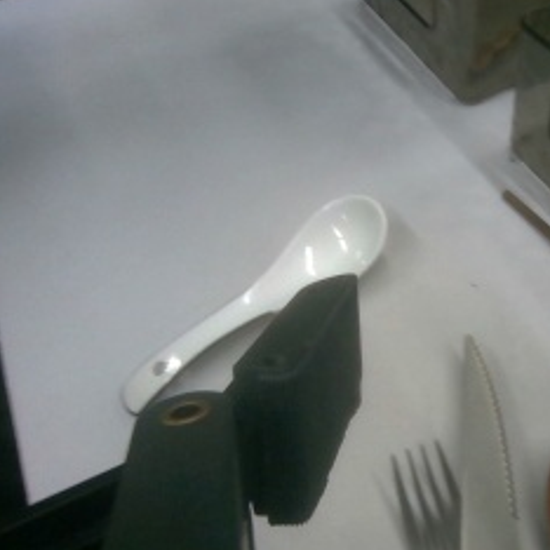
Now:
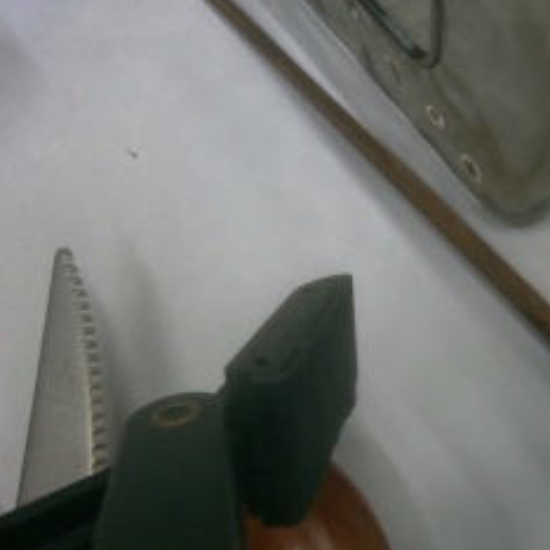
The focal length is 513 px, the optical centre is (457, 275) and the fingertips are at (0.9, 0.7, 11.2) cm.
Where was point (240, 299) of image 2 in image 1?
[546, 372]
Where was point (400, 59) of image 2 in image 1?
out of view
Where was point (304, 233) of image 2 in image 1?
out of view
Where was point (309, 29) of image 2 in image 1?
out of view
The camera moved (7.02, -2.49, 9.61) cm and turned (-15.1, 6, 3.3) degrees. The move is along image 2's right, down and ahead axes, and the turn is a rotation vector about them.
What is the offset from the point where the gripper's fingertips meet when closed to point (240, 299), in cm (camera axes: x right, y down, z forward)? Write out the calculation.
In image 1: (546, 372)
Lens distortion: small
With the camera's turn undone = (546, 372) rotated by (15.1, -6, -3.3) degrees = (492, 232)
Shift in x = 492 - 240 = 252 px
Pixels from centre = 492 - 457 = 35 px
Depth = (focal length * move right - pixels from centre * move ahead) / shift = (513 * 7.02 - 35 * 9.61) / 252 = (3601.26 - 336.35) / 252 = 3264.91 / 252 = 13.0 cm
Right of the camera = (x - centre x) * depth / focal length = (240 - 457) * 13.0 / 513 = -5.5 cm
Down from the camera = (y - centre y) * depth / focal length = (299 - 275) * 13.0 / 513 = 0.6 cm
From the fingertips = (right, down, depth) - fingertips = (-5.5, 0.6, 13.0) - (0.9, 0.7, 11.2) = (-6.4, -0.1, 1.8) cm
Between the fingers? no
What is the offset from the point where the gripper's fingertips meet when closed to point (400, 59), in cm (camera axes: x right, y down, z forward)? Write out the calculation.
In image 1: out of view, so can't triangulate
Depth ≈ 12.5 cm
Right of the camera = (x - centre x) * depth / focal length = (400 - 457) * 12.5 / 513 = -1.4 cm
Down from the camera = (y - centre y) * depth / focal length = (59 - 275) * 12.5 / 513 = -5.3 cm
From the fingertips = (right, down, depth) - fingertips = (-1.4, -5.3, 12.5) - (0.9, 0.7, 11.2) = (-2.3, -6.0, 1.3) cm
Between the fingers? no
